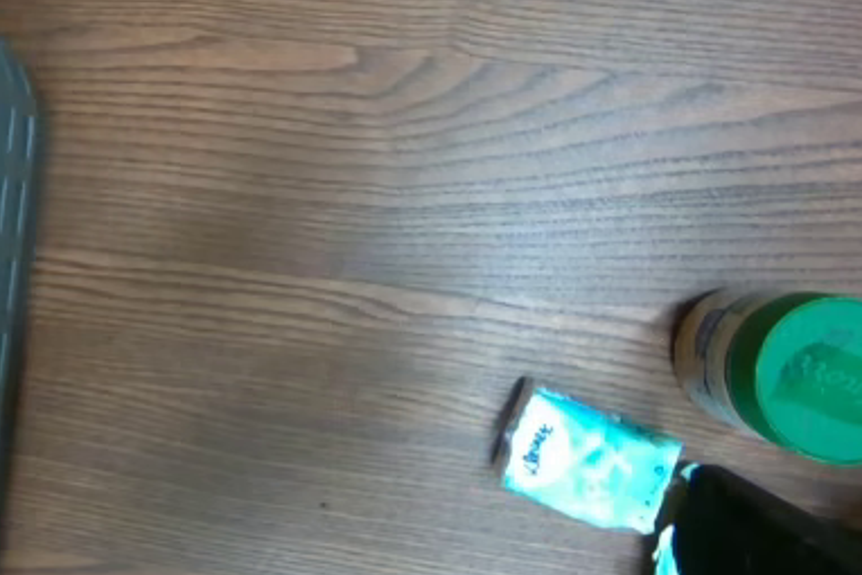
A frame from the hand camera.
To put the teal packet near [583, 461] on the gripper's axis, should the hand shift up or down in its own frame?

Down

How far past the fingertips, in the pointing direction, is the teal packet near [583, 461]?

7.5 in

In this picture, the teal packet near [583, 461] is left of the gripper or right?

Right

